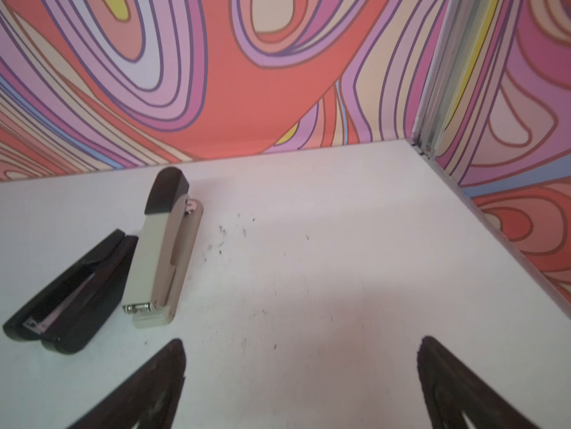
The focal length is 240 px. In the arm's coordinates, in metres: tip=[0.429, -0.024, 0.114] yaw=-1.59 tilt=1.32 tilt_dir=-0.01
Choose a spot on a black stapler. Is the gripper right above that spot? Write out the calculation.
Black stapler: pixel (72, 293)
Where the gripper would land: (306, 418)
Gap right in the picture ≈ -0.206 m
Gap up in the picture ≈ 0.076 m
Picture right, in the arm's axes = (cos(yaw), sin(yaw)) = (cos(-1.59), sin(-1.59)) = (-0.019, -1.000)
Picture up, in the arm's axes = (-sin(yaw), cos(yaw)) = (1.000, -0.019)
Move = gap right * picture right + gap up * picture up = -0.206 * (-0.019, -1.000) + 0.076 * (1.000, -0.019) = (0.080, 0.205) m
Target = tip + move = (0.429, -0.024) + (0.080, 0.205) = (0.509, 0.181) m
Length of the move = sqrt(0.080^2 + 0.205^2) = 0.220 m
Lined up (within 0.02 m)? 0.220 >= 0.02, so no
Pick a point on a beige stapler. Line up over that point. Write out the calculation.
Beige stapler: pixel (162, 256)
Where the gripper would land: (306, 418)
Gap right in the picture ≈ -0.132 m
Gap up in the picture ≈ 0.102 m
Picture right, in the arm's axes = (cos(yaw), sin(yaw)) = (cos(-1.59), sin(-1.59)) = (-0.019, -1.000)
Picture up, in the arm's axes = (-sin(yaw), cos(yaw)) = (1.000, -0.019)
Move = gap right * picture right + gap up * picture up = -0.132 * (-0.019, -1.000) + 0.102 * (1.000, -0.019) = (0.105, 0.130) m
Target = tip + move = (0.429, -0.024) + (0.105, 0.130) = (0.534, 0.106) m
Length of the move = sqrt(0.105^2 + 0.130^2) = 0.167 m
Already lined up (within 0.02 m)? 0.167 >= 0.02, so no
